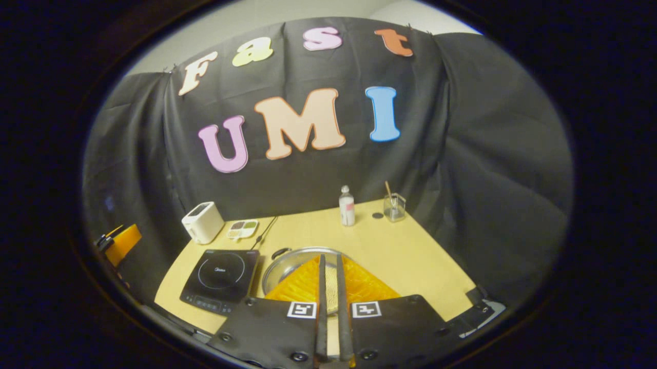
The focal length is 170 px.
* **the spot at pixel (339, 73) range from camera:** 58.9 cm
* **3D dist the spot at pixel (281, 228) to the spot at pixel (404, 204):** 58.7 cm
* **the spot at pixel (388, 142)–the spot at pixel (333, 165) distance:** 31.5 cm
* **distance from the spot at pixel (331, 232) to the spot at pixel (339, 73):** 83.7 cm
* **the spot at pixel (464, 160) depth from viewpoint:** 63.4 cm
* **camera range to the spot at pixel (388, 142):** 76.6 cm
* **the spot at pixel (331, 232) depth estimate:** 68.5 cm
